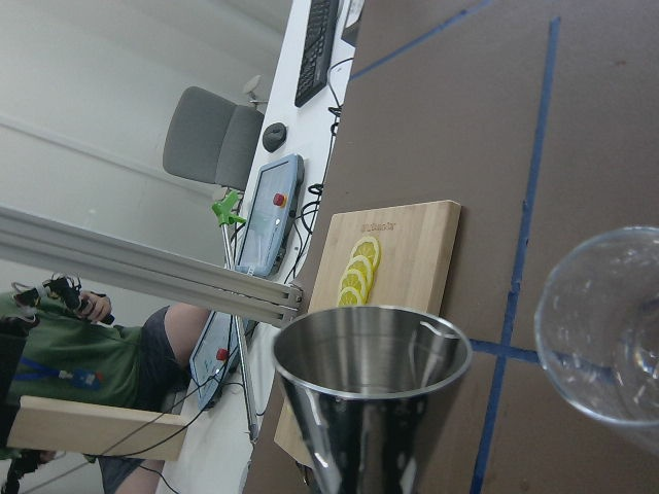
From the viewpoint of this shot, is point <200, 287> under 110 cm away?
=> yes
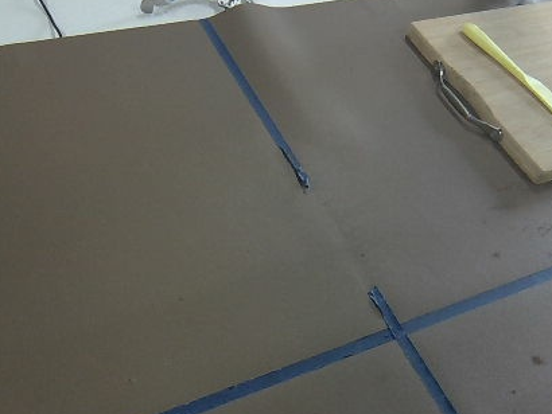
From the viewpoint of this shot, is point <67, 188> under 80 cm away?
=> yes
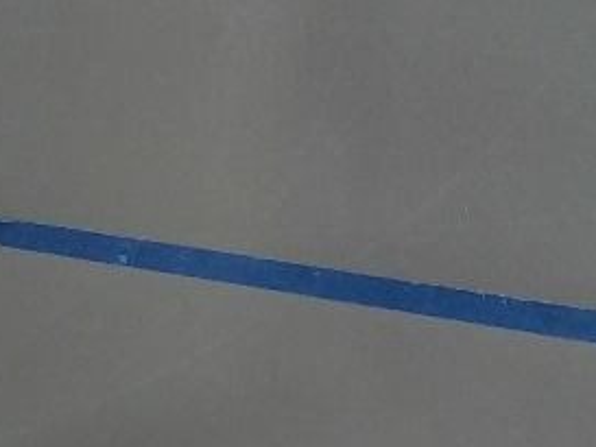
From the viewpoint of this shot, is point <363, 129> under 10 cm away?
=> no
